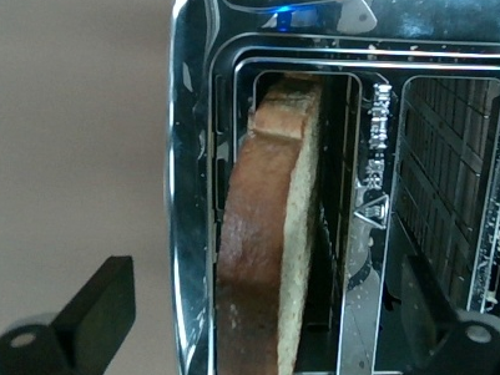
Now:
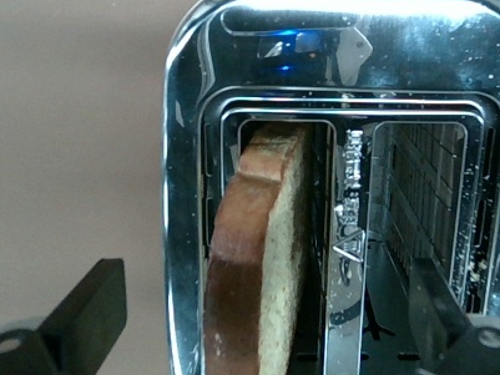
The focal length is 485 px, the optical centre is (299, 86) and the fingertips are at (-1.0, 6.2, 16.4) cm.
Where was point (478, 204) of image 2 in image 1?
out of view
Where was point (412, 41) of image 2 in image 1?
out of view
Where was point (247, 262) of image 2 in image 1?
[267, 226]
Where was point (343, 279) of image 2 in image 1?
[364, 247]
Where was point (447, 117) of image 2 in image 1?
[484, 72]
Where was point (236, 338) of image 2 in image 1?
[253, 309]
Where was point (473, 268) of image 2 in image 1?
out of view
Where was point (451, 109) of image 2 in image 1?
[489, 63]
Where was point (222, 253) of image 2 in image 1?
[238, 216]
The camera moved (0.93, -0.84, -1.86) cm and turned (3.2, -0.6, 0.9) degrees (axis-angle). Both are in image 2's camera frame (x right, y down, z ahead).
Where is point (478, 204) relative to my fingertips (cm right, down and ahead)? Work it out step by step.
Same point in image 1: out of view, so can't triangulate
Depth by eye ~ 19.6 cm
Right of the camera = (x - centre x) * depth / focal length = (478 - 299) * 19.6 / 485 = 7.2 cm
Down from the camera = (y - centre y) * depth / focal length = (204 - 86) * 19.6 / 485 = 4.8 cm
From the fingertips = (right, down, depth) - fingertips = (7.2, 4.8, 19.6) - (-1.0, 6.2, 16.4) = (8.2, -1.4, 3.2) cm
Between the fingers? no
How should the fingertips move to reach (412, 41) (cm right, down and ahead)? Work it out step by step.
Same point in image 1: out of view, so can't triangulate
Depth by eye ~ 17.8 cm
Right of the camera = (x - centre x) * depth / focal length = (412 - 299) * 17.8 / 485 = 4.1 cm
Down from the camera = (y - centre y) * depth / focal length = (41 - 86) * 17.8 / 485 = -1.7 cm
From the fingertips = (right, down, depth) - fingertips = (4.1, -1.7, 17.8) - (-1.0, 6.2, 16.4) = (5.1, -7.9, 1.4) cm
Between the fingers? no
